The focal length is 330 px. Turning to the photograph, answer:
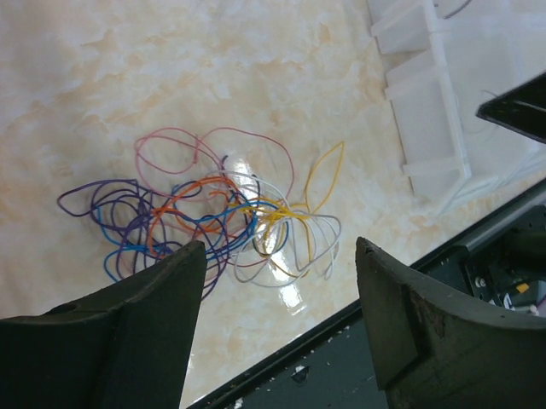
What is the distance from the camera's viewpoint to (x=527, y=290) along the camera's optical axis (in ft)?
1.566

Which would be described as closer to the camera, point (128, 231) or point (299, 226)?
point (128, 231)

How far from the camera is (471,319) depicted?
62 mm

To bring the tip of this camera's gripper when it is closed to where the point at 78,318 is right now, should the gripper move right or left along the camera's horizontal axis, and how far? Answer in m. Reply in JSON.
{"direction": "left", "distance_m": 0.039}

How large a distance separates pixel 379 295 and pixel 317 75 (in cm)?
28.5

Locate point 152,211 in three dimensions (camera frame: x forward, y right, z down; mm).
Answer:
(272, -102, 5)

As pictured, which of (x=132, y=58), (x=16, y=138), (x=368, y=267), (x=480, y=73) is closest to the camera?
(x=368, y=267)

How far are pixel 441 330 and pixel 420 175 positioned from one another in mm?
336

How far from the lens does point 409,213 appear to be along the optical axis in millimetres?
393

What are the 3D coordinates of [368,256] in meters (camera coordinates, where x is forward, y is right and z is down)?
(0.126, 0.035, 0.019)

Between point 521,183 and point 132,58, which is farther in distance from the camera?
point 521,183

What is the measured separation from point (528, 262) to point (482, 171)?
0.131 meters

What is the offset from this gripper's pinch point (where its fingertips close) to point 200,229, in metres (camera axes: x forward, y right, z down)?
(0.140, -0.068, 0.002)

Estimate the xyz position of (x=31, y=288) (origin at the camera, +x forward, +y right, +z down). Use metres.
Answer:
(0.238, -0.178, 0.060)

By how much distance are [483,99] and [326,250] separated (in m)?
0.262

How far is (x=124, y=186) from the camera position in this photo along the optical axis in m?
0.266

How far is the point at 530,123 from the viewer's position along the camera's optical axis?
0.958 feet

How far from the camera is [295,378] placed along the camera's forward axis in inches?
12.68

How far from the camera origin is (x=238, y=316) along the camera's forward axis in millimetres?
303

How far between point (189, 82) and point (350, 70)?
6.95 inches

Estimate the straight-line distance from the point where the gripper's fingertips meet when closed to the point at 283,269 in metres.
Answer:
0.179

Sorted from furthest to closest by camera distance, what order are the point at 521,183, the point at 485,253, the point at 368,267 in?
the point at 521,183 → the point at 485,253 → the point at 368,267

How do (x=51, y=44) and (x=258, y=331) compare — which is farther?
(x=258, y=331)

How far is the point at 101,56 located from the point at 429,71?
294mm

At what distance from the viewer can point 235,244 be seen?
0.991ft

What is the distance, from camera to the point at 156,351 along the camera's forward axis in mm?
92

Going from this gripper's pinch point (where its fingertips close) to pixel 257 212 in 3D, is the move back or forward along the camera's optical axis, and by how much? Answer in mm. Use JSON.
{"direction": "forward", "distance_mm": 162}
